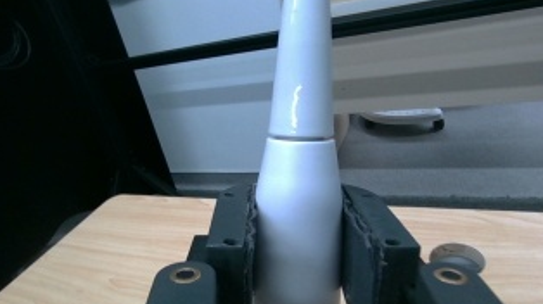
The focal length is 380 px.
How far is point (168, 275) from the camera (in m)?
0.070
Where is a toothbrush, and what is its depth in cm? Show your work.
Position in the image: (300, 187)
Edge pixels: (256, 190), (339, 193)
Apparent size = √((339 − 256)² + (193 − 190)²) = 83 px
True size ≈ 2.0 cm
Depth = focal length × true size ÷ apparent size = 380 × 2.0 ÷ 83 = 9.2 cm
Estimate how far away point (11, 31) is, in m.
1.186
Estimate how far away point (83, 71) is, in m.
1.311
